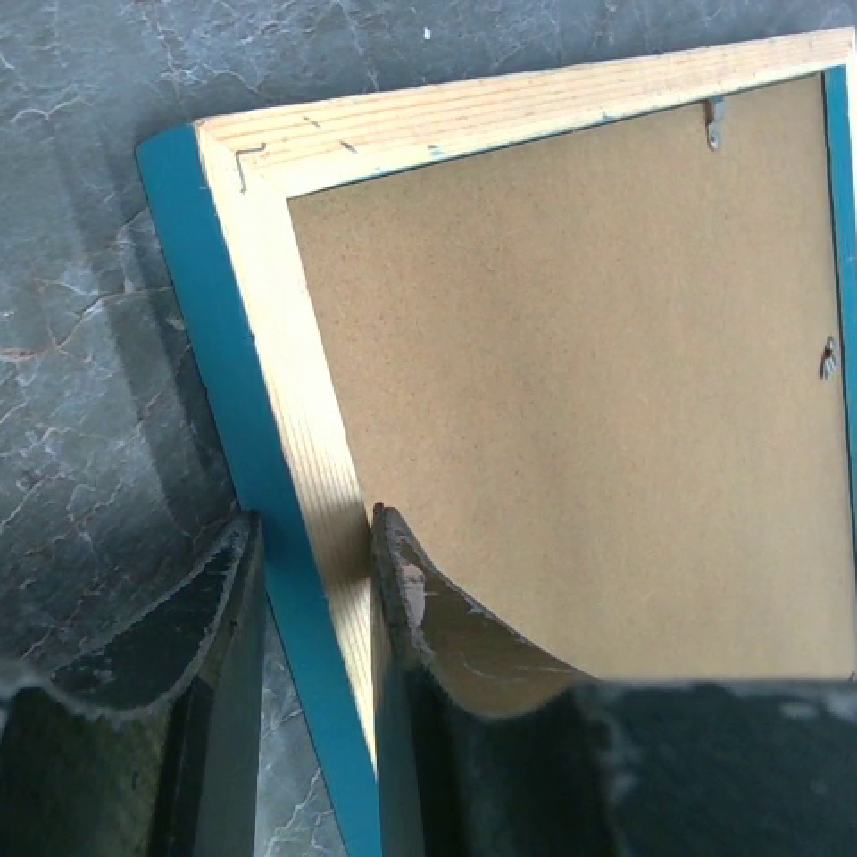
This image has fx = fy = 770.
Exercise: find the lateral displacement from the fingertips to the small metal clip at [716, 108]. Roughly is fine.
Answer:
Right 13 cm.
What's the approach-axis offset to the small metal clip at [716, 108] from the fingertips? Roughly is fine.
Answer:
16 cm.
